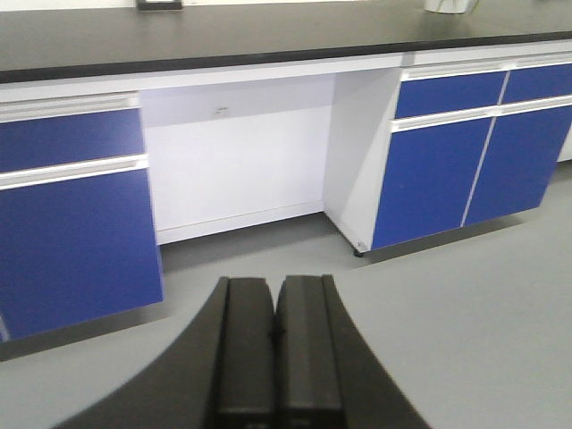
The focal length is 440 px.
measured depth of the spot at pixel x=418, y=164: 136.4 cm
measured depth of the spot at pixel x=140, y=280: 117.2 cm
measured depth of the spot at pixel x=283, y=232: 168.9 cm
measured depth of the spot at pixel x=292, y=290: 10.9 cm
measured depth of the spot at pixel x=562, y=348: 123.4 cm
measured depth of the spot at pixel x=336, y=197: 164.4 cm
